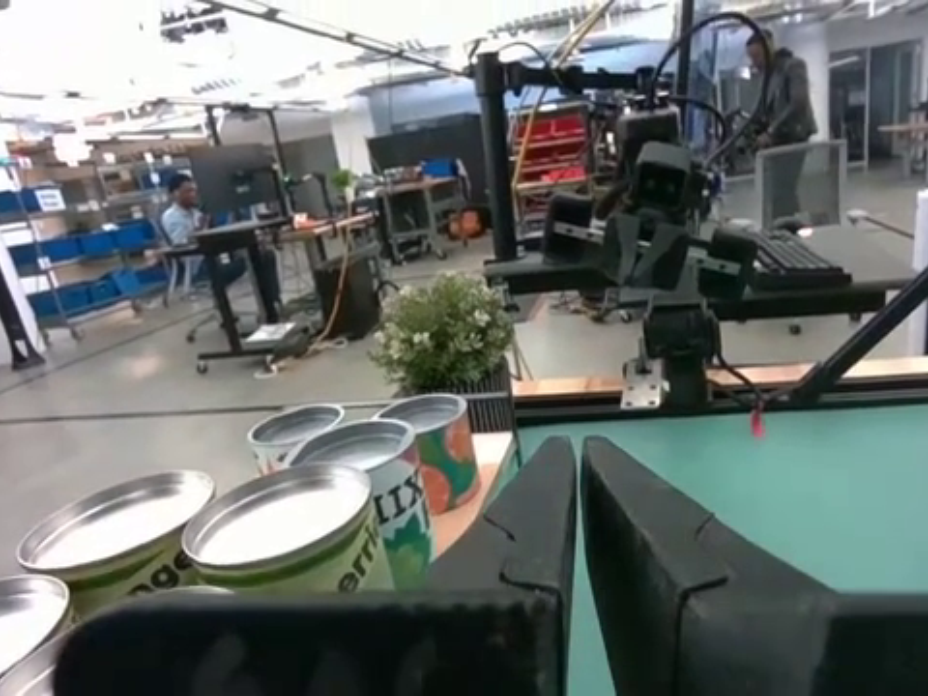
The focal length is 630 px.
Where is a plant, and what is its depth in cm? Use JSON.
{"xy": [443, 337], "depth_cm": 70.0}
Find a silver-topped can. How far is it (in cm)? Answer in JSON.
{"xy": [271, 445], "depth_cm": 39.5}
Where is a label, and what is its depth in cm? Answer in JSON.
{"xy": [159, 573], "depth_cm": 21.8}
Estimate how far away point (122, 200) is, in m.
5.370
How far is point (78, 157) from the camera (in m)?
5.312
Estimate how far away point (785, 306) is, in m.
1.136
